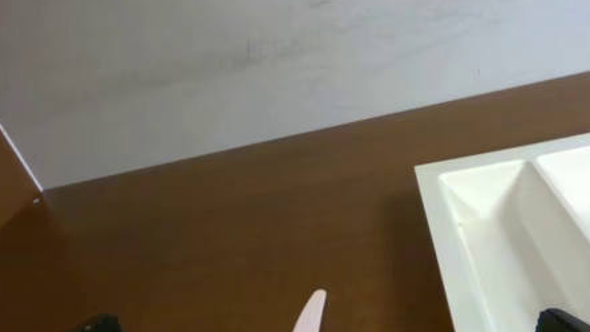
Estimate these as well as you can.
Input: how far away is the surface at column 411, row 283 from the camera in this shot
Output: 31.9 centimeters
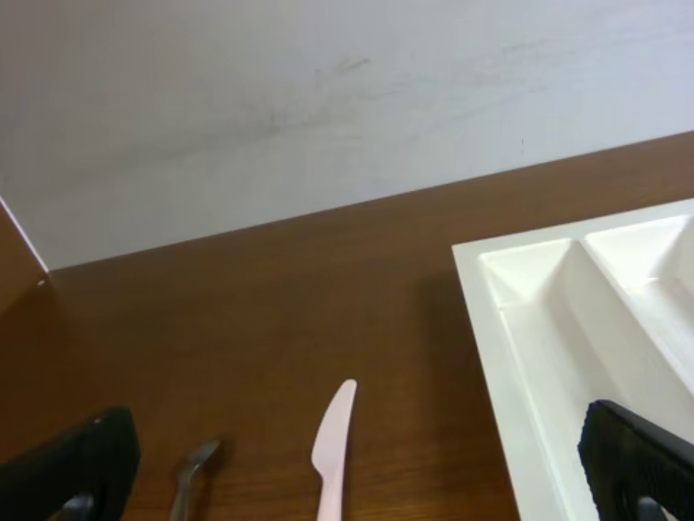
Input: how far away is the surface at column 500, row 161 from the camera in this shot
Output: 57.6 centimeters
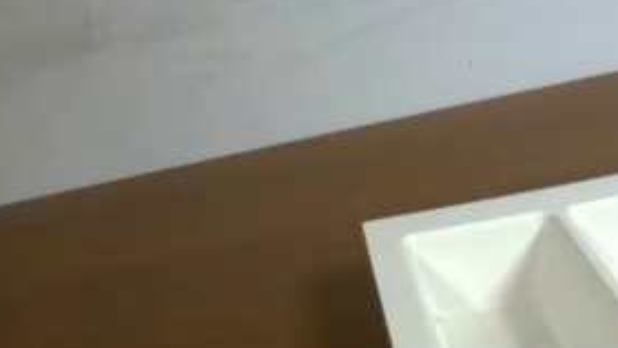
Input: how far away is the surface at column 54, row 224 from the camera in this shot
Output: 55.9 centimeters
